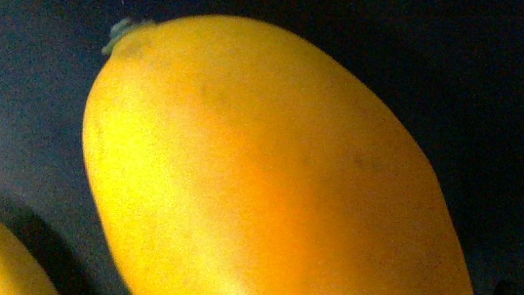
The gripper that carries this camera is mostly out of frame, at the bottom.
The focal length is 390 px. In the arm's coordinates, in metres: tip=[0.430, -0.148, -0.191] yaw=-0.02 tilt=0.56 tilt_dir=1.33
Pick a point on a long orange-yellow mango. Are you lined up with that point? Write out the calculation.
Long orange-yellow mango: pixel (282, 237)
Where the gripper would land: (331, 291)
Error right in the picture ≈ -0.016 m
Error up in the picture ≈ 0.016 m
Picture right, in the arm's axes = (cos(yaw), sin(yaw)) = (cos(-0.02), sin(-0.02)) = (1.000, -0.020)
Picture up, in the arm's axes = (-sin(yaw), cos(yaw)) = (0.020, 1.000)
Move = error right × picture right + error up × picture up = -0.016 × (1.000, -0.020) + 0.016 × (0.020, 1.000) = (-0.016, 0.016) m
Goal = tip + move = (0.430, -0.148) + (-0.016, 0.016) = (0.414, -0.132) m
Length of the move = √((-0.016)² + 0.016²) = 0.023 m
Lined up (within 0.02 m)? 0.023 ≥ 0.02, so no
